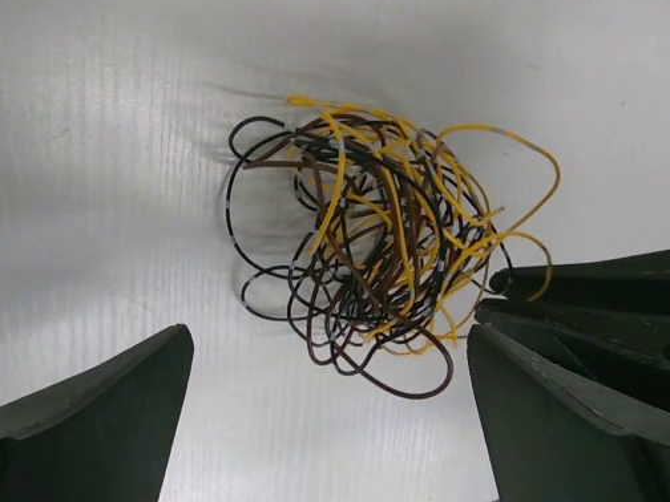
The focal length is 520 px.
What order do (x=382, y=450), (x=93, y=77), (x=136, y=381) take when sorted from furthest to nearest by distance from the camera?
1. (x=382, y=450)
2. (x=93, y=77)
3. (x=136, y=381)

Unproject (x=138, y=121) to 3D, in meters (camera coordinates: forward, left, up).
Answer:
(0.167, 0.062, 0.041)

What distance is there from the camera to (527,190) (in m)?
0.276

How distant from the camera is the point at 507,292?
21.7 cm

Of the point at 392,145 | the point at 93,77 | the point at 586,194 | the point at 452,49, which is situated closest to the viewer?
the point at 93,77

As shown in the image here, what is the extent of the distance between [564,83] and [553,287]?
12.7 centimetres

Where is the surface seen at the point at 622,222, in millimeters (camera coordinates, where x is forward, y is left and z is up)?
(334, -184, 18)

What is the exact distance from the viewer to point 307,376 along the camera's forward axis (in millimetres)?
227

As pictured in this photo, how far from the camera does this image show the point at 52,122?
15.4 centimetres

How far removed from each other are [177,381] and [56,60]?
0.099 meters

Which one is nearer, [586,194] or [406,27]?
[406,27]

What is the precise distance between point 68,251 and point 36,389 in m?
0.048

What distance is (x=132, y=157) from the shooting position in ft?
0.553

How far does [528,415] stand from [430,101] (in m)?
0.159

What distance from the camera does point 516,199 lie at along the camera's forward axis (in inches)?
10.79

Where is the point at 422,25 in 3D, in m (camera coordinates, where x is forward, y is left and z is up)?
(0.217, -0.036, 0.092)

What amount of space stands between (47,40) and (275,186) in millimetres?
85

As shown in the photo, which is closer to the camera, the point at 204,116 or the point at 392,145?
the point at 204,116

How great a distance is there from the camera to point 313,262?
0.678 feet

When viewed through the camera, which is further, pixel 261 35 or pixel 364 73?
pixel 364 73

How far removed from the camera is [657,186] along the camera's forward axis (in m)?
0.347

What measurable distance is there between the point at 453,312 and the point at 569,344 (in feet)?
0.292

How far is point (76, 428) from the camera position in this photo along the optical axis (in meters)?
0.083
